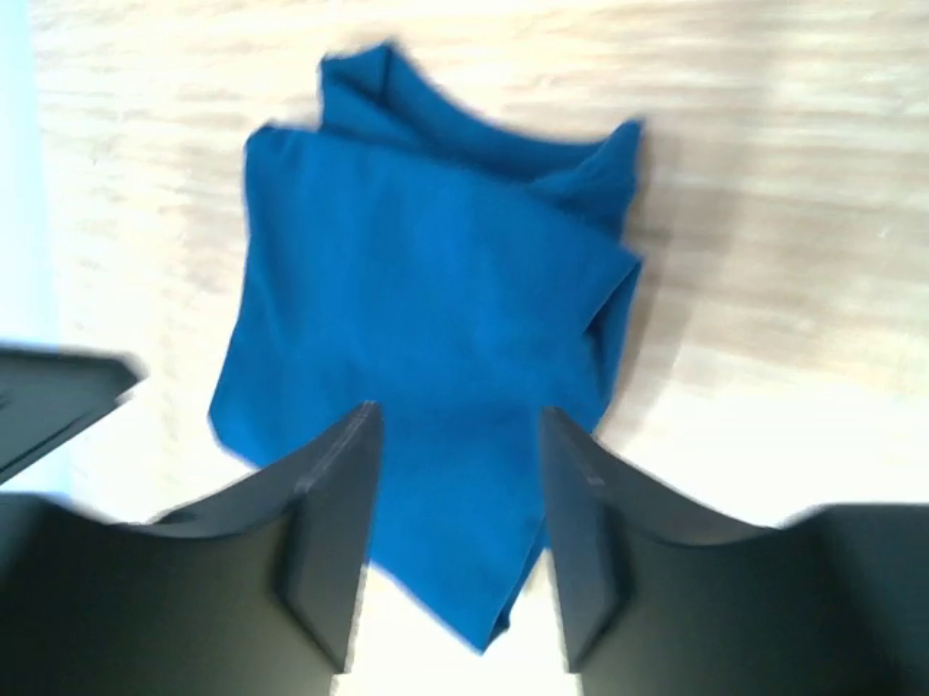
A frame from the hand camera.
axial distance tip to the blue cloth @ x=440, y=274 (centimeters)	9.6
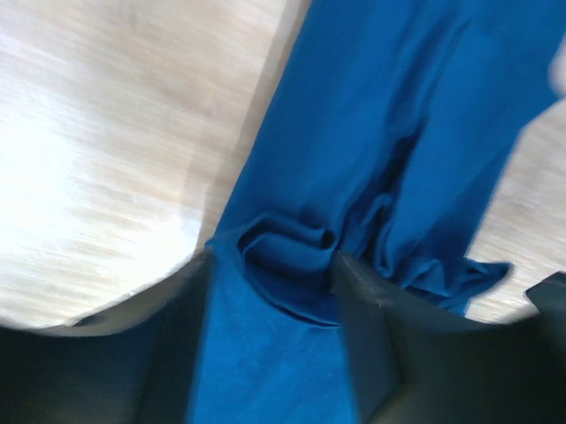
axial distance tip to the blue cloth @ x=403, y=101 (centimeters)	10.4
